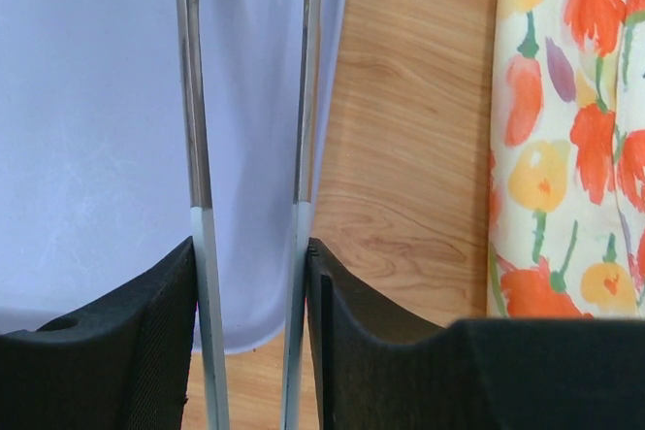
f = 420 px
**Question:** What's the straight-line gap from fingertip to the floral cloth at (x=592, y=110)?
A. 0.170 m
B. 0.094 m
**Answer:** A

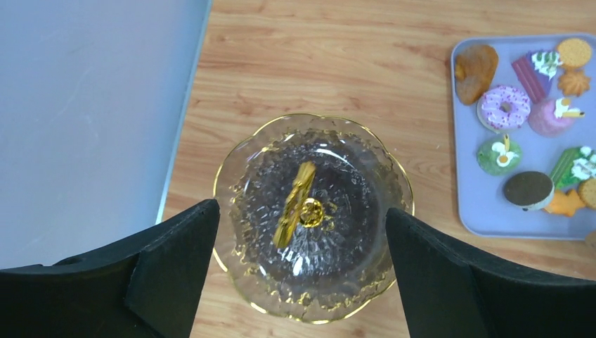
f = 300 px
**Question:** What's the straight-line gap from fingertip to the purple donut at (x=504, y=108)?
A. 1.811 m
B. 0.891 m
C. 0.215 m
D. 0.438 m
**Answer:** D

